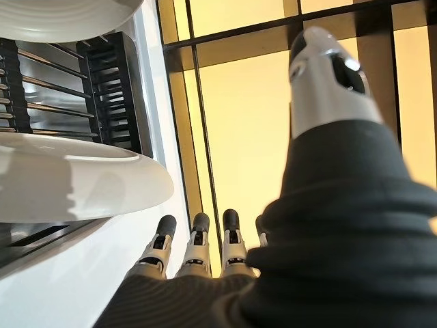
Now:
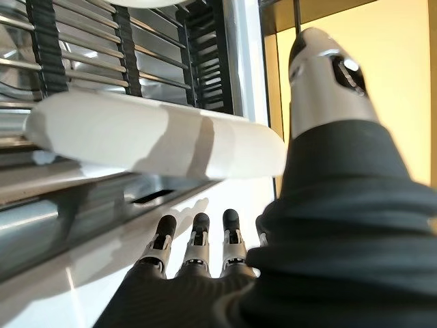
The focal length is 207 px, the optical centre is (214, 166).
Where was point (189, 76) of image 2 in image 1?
[92, 105]
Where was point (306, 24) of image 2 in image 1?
[205, 68]
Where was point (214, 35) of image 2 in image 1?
[118, 69]
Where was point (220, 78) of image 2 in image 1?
[125, 109]
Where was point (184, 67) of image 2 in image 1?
[86, 96]
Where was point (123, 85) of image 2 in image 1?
[7, 117]
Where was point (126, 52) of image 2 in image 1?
[11, 83]
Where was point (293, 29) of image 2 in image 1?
[195, 69]
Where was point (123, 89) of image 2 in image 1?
[6, 122]
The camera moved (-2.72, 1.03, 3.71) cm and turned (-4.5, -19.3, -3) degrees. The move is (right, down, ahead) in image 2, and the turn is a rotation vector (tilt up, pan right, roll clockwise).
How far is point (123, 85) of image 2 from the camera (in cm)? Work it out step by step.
Match in image 1: (7, 117)
Lens distortion: small
Without the rotation = (7, 117) rotated by (4.5, 19.3, 3) degrees = (114, 105)
Shift in y = 105 - 85 = 20 px
Pixels from centre = 105 - 166 = -61 px
Depth = (focal length × move down - pixels from centre × move ahead) / shift = (207 × 1.03 - (-61) × 3.71) / 20 = (213.21 - (-226.31)) / 20 = 439.52 / 20 = 22.0 cm
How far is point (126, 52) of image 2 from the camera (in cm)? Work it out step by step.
Match in image 1: (11, 83)
Lens distortion: small
Without the rotation = (11, 83) rotated by (4.5, 19.3, 3) degrees = (117, 77)
Shift in y = 77 - 52 = 25 px
Pixels from centre = 77 - 166 = -89 px
Depth = (focal length × move down - pixels from centre × move ahead) / shift = (207 × 1.03 - (-89) × 3.71) / 25 = (213.21 - (-330.19)) / 25 = 543.4 / 25 = 21.7 cm
